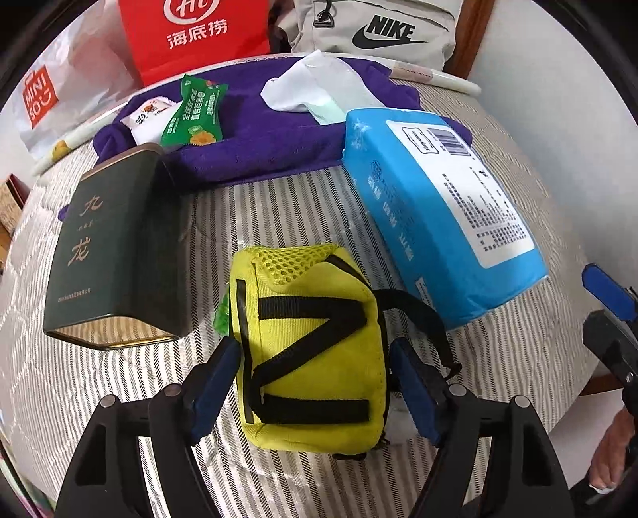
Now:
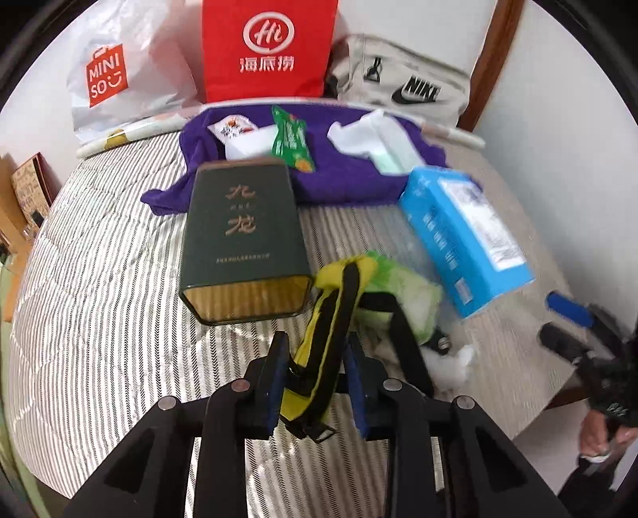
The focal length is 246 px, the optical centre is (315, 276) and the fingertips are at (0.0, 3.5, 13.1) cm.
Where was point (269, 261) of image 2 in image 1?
[89, 298]
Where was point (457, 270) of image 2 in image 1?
[415, 262]
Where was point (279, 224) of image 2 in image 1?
[110, 243]
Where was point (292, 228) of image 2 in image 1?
[119, 248]
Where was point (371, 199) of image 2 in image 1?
[298, 164]
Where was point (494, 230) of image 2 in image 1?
[482, 196]
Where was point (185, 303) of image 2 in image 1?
[66, 337]
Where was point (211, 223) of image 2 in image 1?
[63, 252]
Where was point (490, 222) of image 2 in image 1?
[476, 181]
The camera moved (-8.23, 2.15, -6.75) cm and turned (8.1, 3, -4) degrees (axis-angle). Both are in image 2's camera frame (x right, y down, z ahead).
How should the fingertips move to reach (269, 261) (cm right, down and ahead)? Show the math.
Same point in image 1: (89, 298)
Lens distortion: too large to triangulate
Estimated depth ≈ 13.7 cm
Right of the camera = (x − centre x) × depth ÷ focal length = (269 − 315) × 13.7 ÷ 246 = -2.6 cm
Down from the camera = (y − centre y) × depth ÷ focal length = (261 − 276) × 13.7 ÷ 246 = -0.8 cm
Offset = (right, down, depth) − fingertips = (-2.6, -0.8, 13.7) − (0.0, 3.5, 13.1) = (-2.6, -4.3, 0.6) cm
Between the fingers? no
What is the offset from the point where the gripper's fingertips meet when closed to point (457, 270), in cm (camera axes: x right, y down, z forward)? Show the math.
Same point in image 1: (415, 262)
Lens distortion: too large to triangulate
Estimated depth ≈ 20.1 cm
Right of the camera ≈ 13.2 cm
Down from the camera ≈ -0.6 cm
Offset = (right, down, depth) − fingertips = (13.2, -0.6, 20.1) − (0.0, 3.5, 13.1) = (13.2, -4.1, 7.0) cm
Between the fingers? no
